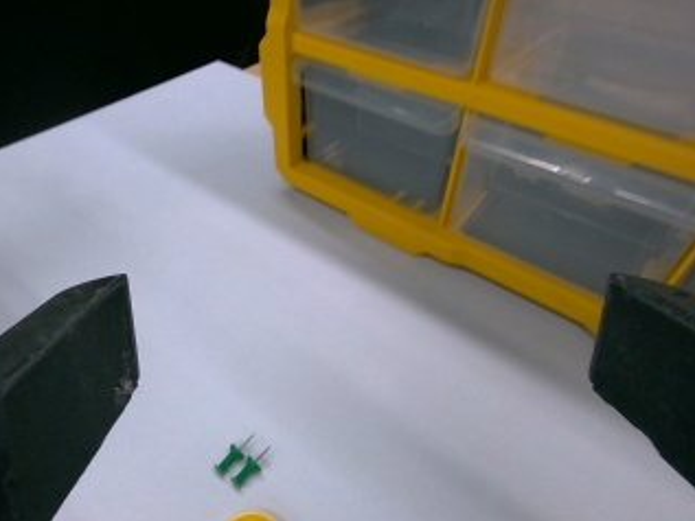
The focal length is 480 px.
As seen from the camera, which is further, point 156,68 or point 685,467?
point 156,68

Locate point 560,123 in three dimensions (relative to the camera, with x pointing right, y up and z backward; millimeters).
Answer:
(99, 64, -228)

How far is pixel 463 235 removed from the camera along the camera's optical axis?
0.304 m

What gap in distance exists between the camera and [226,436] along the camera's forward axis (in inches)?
9.00

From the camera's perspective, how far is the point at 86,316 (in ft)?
0.242

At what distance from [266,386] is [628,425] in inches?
7.19

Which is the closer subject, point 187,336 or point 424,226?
point 187,336

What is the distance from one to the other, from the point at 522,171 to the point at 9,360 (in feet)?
0.808

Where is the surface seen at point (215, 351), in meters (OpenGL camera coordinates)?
(-0.074, -0.051, -0.264)

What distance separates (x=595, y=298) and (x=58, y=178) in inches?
15.72

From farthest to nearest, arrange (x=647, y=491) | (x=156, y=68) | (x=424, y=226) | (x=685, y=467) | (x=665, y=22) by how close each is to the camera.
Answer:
(x=156, y=68) → (x=424, y=226) → (x=647, y=491) → (x=665, y=22) → (x=685, y=467)

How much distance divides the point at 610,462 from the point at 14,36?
1298 millimetres

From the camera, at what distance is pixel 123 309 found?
8.5 centimetres

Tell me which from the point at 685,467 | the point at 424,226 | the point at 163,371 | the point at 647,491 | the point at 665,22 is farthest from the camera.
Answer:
the point at 424,226

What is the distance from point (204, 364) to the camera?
0.257 m

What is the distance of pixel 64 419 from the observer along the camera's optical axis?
68 millimetres

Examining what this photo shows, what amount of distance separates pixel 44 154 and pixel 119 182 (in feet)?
0.300

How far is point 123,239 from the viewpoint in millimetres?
327

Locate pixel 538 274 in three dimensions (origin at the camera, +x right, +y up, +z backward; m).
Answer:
(0.110, -0.008, -0.283)

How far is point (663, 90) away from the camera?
0.204 m

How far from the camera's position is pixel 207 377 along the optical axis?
252mm

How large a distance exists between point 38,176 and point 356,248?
27.3 centimetres

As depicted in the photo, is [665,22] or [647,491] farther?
[647,491]
